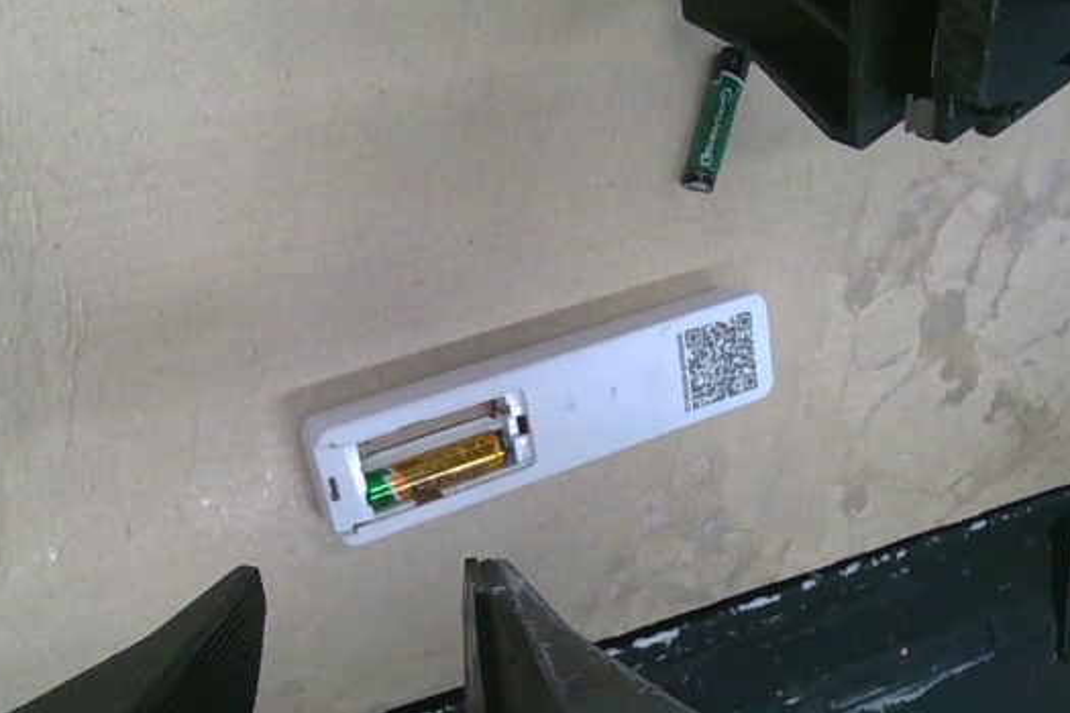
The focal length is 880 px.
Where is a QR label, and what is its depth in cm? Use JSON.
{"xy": [716, 347], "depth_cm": 26.8}
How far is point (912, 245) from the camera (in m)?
0.32
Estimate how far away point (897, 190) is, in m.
0.31
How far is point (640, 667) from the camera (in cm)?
31.0
